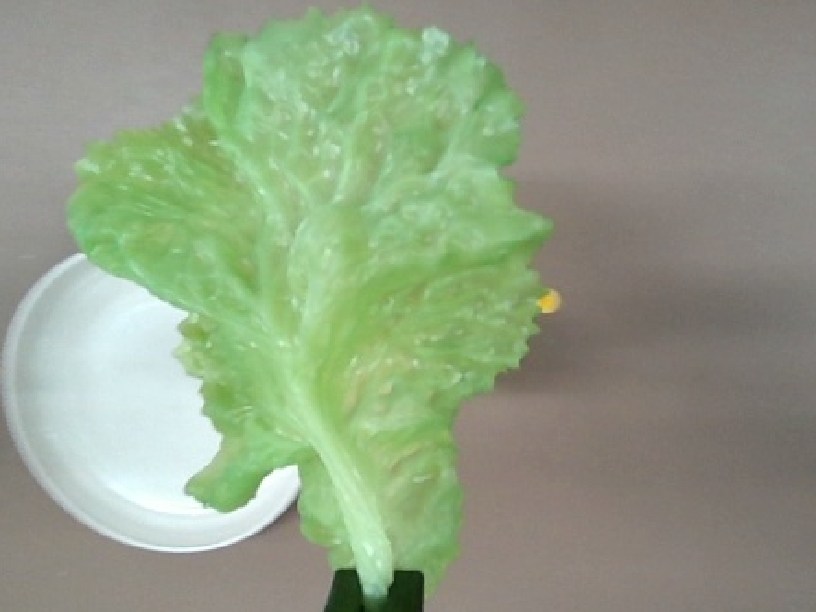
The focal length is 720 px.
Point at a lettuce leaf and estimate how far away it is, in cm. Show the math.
Pixel: (323, 209)
Opposite edges: (215, 507), (385, 16)
Apparent size = sqrt((385 - 215)^2 + (507 - 16)^2) = 520 px
Physical size: about 11.5 cm
Depth = focal length * physical size / apparent size = 720 * 11.5 / 520 = 15.9 cm
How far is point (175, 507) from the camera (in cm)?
46.2
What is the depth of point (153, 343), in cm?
44.1
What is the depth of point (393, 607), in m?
0.140
